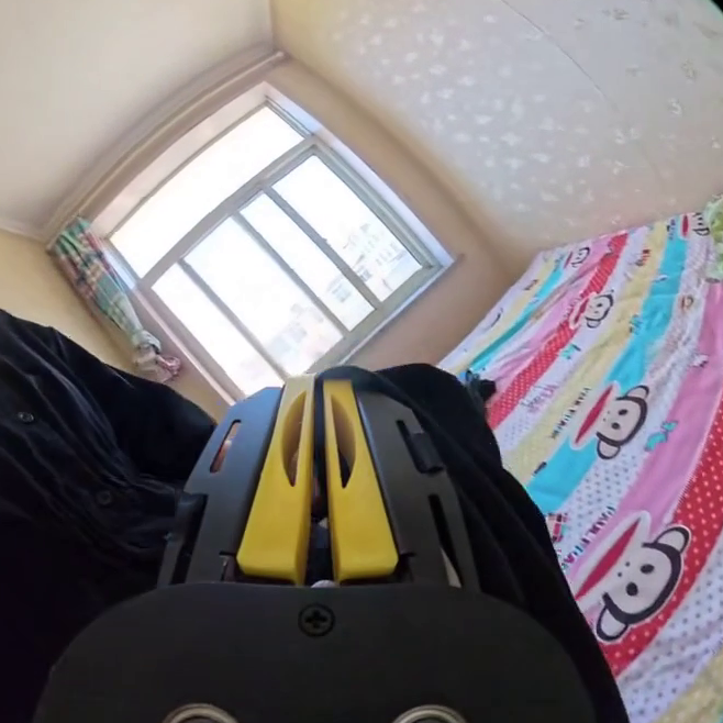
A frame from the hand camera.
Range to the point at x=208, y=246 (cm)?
183.9 centimetres

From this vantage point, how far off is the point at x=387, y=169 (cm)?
182.4 centimetres

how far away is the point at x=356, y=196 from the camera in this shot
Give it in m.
2.001 metres

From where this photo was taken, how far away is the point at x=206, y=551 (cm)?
5.3 centimetres

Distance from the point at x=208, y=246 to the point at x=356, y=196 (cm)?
108.2 centimetres

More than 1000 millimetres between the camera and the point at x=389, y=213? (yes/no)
yes

